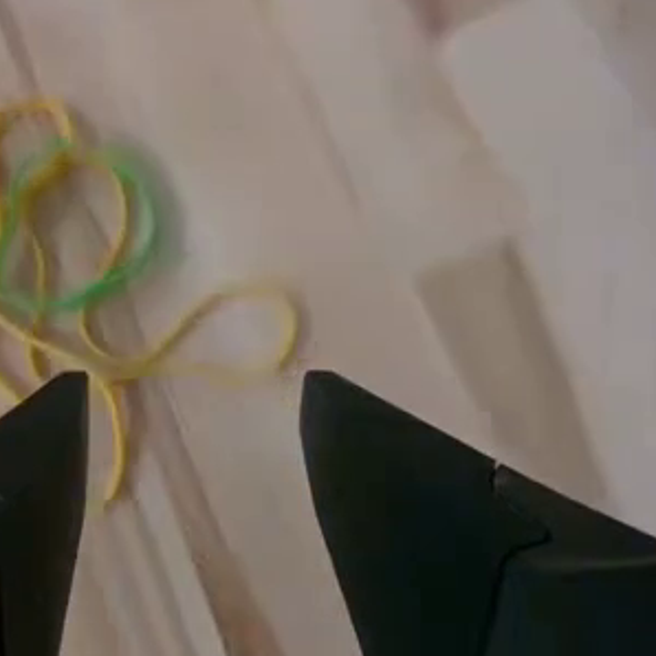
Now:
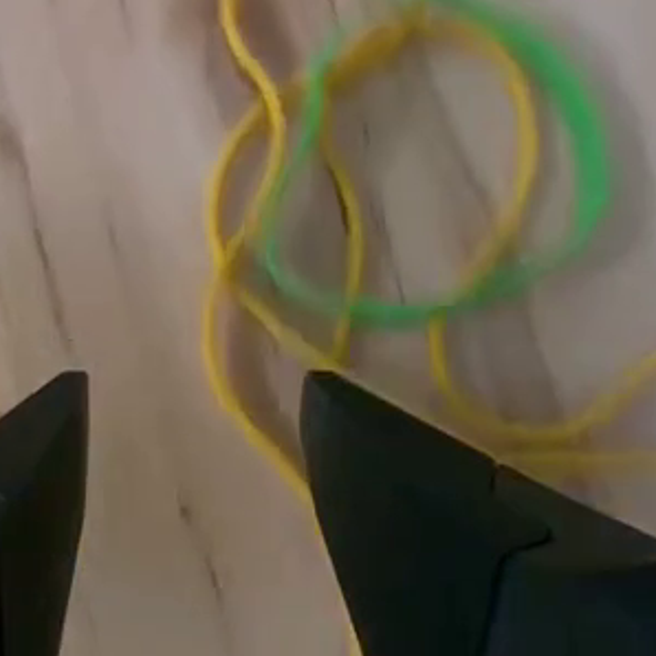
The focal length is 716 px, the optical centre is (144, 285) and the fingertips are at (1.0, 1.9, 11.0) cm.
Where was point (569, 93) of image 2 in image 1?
[143, 184]
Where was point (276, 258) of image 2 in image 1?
[3, 285]
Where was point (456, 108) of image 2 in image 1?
[90, 199]
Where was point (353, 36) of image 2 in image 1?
[39, 168]
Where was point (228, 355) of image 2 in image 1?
out of view
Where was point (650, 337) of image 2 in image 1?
[187, 301]
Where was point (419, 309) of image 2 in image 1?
[74, 298]
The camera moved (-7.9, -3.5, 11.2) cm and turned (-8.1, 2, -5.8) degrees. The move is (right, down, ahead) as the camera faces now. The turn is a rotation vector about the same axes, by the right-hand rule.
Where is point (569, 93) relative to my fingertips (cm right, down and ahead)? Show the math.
In image 1: (143, 184)
Lens distortion: small
With the camera's turn undone = (143, 184) rotated by (8.1, -2, 5.8) degrees = (133, 77)
Parallax in x = 133 − 569 = -436 px
Pixels from centre = 133 − 144 = -11 px
Depth = (focal length × move right − pixels from centre × move ahead) / parallax = (716 × (-7.9) − (-11) × 11.2) / (-436) = (-5656.4 − (-123.2)) / (-436) = -5533.2 / (-436) = 12.7 cm
Right of the camera = (x − centre x) × depth / focal length = (569 − 144) × 12.7 / 716 = 7.5 cm
Down from the camera = (y − centre y) × depth / focal length = (93 − 285) × 12.7 / 716 = -3.4 cm
Offset = (right, down, depth) − fingertips = (7.5, -3.4, 12.7) − (1.0, 1.9, 11.0) = (6.5, -5.3, 1.7) cm
Between the fingers? no
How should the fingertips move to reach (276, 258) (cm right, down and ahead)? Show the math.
In image 1: (3, 285)
Lens distortion: small
With the camera's turn undone = (3, 285) rotated by (8.1, -2, 5.8) degrees = (-19, 167)
Parallax in x = -19 − 276 = -295 px
Pixels from centre = -19 − 144 = -163 px
Depth = (focal length × move right − pixels from centre × move ahead) / parallax = (716 × (-7.9) − (-163) × 11.2) / (-295) = (-5656.4 − (-1825.6)) / (-295) = -3830.8 / (-295) = 13.0 cm
Right of the camera = (x − centre x) × depth / focal length = (276 − 144) × 13.0 / 716 = 2.4 cm
Down from the camera = (y − centre y) × depth / focal length = (258 − 285) × 13.0 / 716 = -0.5 cm
Offset = (right, down, depth) − fingertips = (2.4, -0.5, 13.0) − (1.0, 1.9, 11.0) = (1.4, -2.4, 2.0) cm
Between the fingers? no
